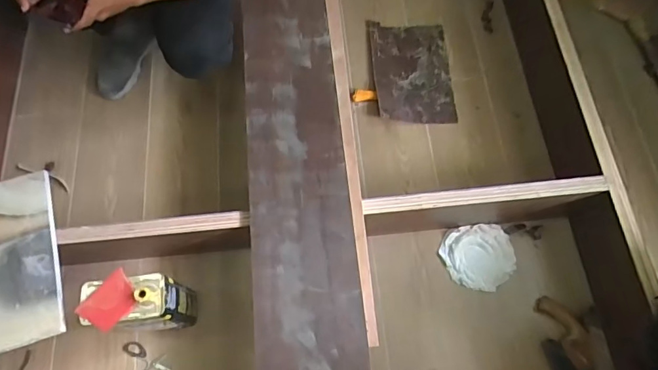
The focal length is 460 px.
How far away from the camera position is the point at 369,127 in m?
1.309

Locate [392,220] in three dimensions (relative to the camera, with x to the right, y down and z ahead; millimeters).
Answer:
(164, 93, 1184)

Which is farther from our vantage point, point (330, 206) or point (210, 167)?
point (210, 167)

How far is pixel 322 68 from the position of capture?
3.718 ft

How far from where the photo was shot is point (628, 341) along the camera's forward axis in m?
0.975

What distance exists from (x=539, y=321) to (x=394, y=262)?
0.371 metres

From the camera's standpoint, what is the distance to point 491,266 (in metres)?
1.148

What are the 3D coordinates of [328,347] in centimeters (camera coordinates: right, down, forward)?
(-0.2, 32.3, 90.8)

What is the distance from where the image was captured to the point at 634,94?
1267 millimetres

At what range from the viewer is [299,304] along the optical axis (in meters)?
0.937

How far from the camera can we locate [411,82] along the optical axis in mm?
1345

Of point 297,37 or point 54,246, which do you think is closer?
point 54,246

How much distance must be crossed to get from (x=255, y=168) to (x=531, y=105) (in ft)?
2.500

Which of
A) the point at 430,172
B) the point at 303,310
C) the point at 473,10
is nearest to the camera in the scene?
the point at 303,310

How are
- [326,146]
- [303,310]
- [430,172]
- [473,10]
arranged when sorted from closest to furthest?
[303,310], [326,146], [430,172], [473,10]

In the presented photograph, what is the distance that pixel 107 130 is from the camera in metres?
1.329

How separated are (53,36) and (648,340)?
69.77 inches

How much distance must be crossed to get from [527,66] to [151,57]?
1114mm

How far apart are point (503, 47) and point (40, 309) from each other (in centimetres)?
135.4

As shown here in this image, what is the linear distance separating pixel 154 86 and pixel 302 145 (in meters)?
0.608

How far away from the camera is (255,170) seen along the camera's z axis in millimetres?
1046

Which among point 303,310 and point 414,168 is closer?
point 303,310

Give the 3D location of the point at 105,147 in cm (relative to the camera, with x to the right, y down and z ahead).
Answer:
(-64.0, -10.8, 130.9)
